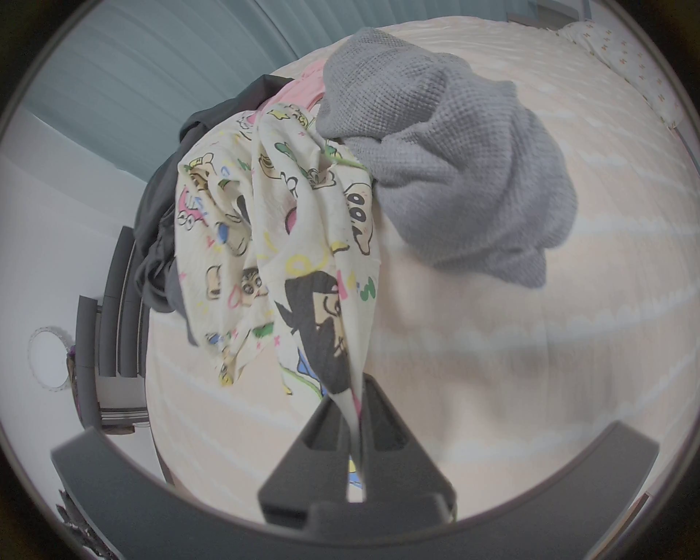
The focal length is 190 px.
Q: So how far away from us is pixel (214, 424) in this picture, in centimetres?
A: ~16.0 centimetres
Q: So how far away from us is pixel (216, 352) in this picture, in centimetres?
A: ~16.7 centimetres
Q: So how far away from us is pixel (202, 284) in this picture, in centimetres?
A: ~14.6 centimetres
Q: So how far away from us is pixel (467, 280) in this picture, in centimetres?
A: ~10.9 centimetres
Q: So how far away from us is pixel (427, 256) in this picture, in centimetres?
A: ~11.3 centimetres
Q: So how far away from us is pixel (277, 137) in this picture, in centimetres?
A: ~11.7 centimetres
